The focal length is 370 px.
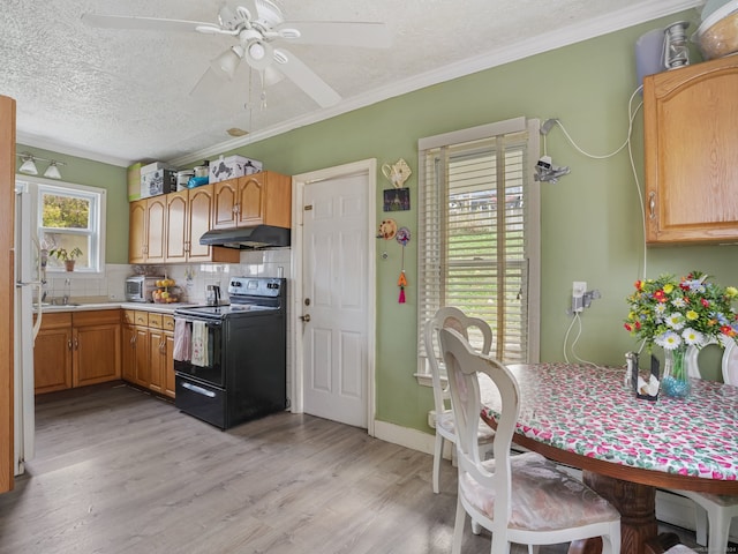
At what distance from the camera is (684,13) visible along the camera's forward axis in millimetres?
1844

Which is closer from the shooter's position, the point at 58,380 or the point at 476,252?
the point at 476,252

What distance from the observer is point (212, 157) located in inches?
169

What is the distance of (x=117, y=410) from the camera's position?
3.45 metres

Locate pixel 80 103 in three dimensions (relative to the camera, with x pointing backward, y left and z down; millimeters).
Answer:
(-3086, 2405, -1445)

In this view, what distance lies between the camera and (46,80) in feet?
8.90

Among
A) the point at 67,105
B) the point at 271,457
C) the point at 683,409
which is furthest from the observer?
the point at 67,105

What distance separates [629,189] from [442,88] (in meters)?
1.38

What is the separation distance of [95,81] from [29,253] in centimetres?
135

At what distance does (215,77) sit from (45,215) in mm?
3709

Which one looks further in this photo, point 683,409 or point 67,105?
point 67,105

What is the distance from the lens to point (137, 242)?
4676mm

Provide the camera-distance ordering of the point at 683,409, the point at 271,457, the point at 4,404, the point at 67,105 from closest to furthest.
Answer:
the point at 683,409 < the point at 4,404 < the point at 271,457 < the point at 67,105

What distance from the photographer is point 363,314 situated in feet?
10.0

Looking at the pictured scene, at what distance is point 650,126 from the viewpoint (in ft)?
5.59

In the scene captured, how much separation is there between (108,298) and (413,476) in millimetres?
4323

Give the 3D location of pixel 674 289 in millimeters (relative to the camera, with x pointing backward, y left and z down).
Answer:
(-1367, -1125, 45)

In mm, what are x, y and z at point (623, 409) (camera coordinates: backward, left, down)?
(-1285, -882, 458)

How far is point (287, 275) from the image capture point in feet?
11.5

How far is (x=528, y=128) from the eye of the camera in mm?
2240

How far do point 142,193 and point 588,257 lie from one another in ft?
15.7

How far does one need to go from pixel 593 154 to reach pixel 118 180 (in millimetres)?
5164

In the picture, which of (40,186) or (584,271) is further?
(40,186)
